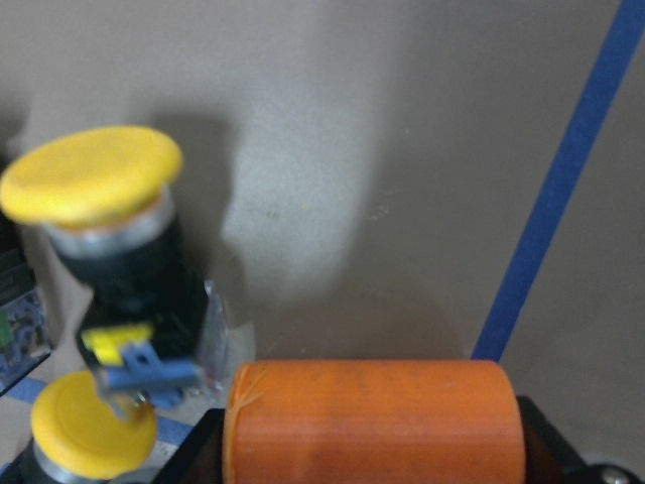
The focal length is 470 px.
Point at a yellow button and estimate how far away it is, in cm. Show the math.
Position in the image: (79, 434)
Opposite edges: (38, 398), (145, 459)
Size in pixels = sqrt((145 - 38)^2 + (459 - 398)^2) = 123 px
Physical size ≈ 3.8 cm
Distance from the camera = focal length * physical size / size in pixels = 470 * 3.8 / 123 = 14.5 cm
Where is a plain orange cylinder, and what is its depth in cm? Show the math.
Position in the image: (307, 422)
Opposite edges: (225, 422), (520, 422)
Size in pixels = 520 - 225 = 295 px
Physical size ≈ 7.1 cm
Distance from the camera = focal length * physical size / size in pixels = 470 * 7.1 / 295 = 11.3 cm
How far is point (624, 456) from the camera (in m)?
0.172
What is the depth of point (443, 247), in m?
0.154
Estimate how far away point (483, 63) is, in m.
0.141
